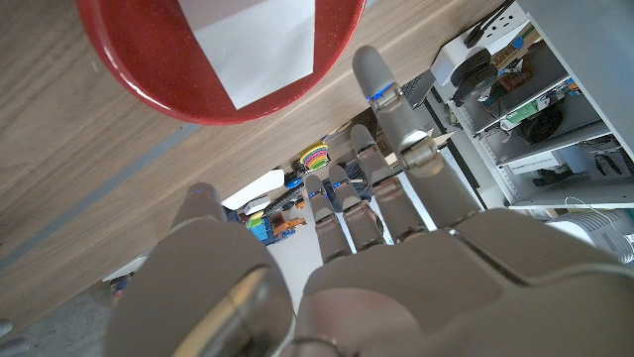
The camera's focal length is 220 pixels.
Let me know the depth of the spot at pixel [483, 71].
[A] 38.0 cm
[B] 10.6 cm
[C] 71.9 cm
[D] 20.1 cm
A
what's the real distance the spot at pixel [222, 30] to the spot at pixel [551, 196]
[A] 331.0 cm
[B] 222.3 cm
B
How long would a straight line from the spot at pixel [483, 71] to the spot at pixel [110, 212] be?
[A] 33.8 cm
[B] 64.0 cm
B
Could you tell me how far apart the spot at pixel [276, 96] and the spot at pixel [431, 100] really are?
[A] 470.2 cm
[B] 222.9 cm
B
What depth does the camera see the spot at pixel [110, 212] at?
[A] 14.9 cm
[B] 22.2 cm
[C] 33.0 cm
C
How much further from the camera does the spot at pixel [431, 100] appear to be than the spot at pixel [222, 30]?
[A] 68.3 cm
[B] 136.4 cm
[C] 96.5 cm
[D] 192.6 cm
D
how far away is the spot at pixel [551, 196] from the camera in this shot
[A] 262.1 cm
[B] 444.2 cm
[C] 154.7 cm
C
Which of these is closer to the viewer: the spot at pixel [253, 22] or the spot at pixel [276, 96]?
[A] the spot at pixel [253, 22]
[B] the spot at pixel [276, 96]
A
